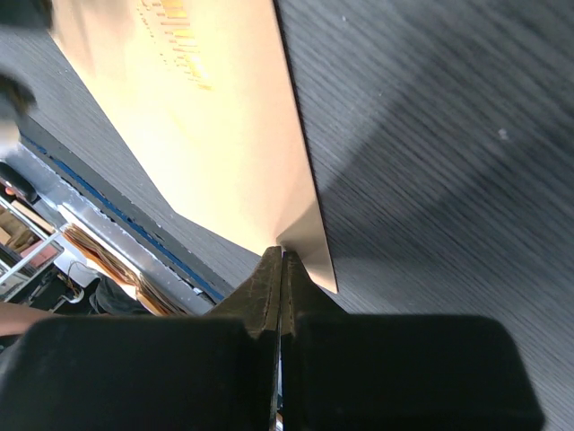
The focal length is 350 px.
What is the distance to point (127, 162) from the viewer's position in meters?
0.199

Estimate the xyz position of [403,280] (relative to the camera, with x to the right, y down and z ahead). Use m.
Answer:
(0.037, 0.021, 0.112)

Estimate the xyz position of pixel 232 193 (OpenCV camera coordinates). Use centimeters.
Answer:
(-2.2, -0.9, 14.0)

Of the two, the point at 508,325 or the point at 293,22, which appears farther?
the point at 508,325

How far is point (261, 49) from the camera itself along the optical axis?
0.076 metres

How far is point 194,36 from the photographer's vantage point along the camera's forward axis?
8.6cm

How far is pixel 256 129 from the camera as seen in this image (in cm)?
9.9

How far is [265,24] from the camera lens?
0.233 ft

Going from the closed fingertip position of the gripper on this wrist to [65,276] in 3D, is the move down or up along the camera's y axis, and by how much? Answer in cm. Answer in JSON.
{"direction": "down", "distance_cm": 14.8}

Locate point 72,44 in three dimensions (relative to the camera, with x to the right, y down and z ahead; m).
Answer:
(-0.081, -0.064, 0.131)

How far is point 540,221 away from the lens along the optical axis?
67 millimetres

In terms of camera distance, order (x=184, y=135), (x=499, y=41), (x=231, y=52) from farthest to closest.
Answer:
(x=184, y=135), (x=231, y=52), (x=499, y=41)

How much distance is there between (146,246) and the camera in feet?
1.144

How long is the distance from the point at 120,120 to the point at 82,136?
0.270 ft

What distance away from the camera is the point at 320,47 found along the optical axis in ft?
0.223

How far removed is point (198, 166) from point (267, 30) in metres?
0.078

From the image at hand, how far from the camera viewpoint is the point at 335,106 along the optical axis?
0.077 metres

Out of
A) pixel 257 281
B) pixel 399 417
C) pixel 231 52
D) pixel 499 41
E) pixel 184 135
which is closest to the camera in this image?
pixel 399 417

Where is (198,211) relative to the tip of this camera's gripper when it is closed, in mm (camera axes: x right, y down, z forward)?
(-44, -20, 33)

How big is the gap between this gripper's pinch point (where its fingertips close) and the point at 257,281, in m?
0.046

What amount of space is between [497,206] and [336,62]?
4.3cm

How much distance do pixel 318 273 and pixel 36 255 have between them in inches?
155.01

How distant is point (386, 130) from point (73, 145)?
248 mm

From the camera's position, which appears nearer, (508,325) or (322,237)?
(508,325)

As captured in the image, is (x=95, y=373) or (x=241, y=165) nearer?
(x=95, y=373)

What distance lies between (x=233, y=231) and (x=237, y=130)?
7.5 cm

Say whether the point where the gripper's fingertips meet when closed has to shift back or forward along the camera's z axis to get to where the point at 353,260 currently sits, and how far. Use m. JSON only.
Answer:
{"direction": "back", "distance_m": 0.027}
